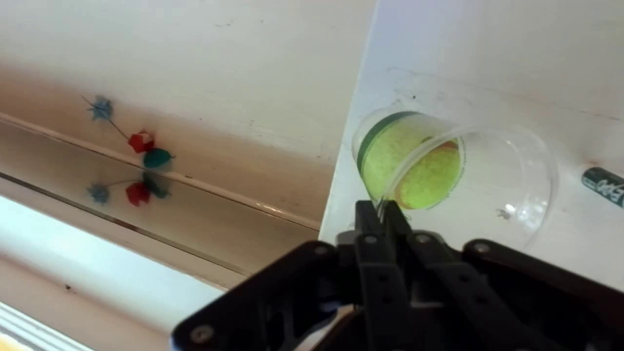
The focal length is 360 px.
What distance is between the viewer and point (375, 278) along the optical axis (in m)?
0.10

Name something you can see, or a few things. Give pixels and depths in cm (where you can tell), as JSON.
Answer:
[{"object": "yellow-green ball", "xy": [431, 177], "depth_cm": 19.7}, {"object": "clear plastic cup", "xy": [553, 180]}]

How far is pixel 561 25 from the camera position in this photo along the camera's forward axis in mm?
268

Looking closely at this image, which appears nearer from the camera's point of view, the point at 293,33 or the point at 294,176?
the point at 293,33

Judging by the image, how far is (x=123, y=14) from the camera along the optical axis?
25.90 inches

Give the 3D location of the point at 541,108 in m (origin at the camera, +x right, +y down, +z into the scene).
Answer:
(0.182, -0.056, 0.287)

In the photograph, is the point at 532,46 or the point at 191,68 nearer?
the point at 532,46

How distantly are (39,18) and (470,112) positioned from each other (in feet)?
2.80

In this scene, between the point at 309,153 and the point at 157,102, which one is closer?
the point at 309,153

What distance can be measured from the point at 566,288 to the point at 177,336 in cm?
10.3

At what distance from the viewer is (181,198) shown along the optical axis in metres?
0.69

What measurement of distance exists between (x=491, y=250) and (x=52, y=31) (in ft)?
2.96

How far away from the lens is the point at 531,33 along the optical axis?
10.85 inches

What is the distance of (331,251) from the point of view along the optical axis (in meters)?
0.12

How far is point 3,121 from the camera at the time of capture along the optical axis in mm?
829

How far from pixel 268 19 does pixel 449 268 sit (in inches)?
21.79

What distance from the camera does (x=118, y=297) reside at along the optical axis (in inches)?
15.50

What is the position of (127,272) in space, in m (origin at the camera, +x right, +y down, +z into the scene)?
(-0.198, 0.100, 0.381)
